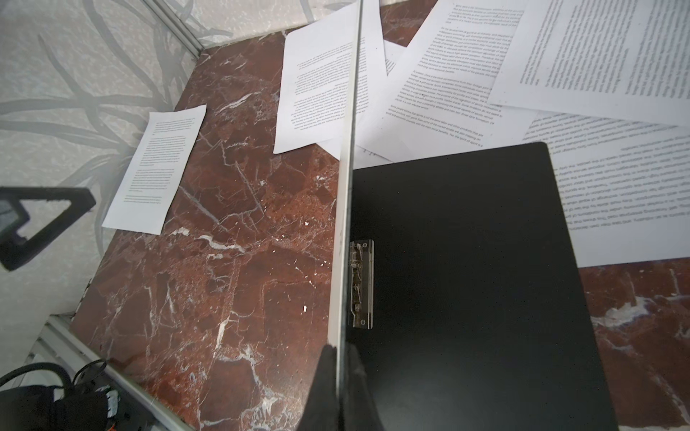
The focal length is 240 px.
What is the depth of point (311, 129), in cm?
42.4
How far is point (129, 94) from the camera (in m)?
0.61
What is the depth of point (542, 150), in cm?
26.3
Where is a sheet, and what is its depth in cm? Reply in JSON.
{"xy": [147, 189], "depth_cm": 55.4}
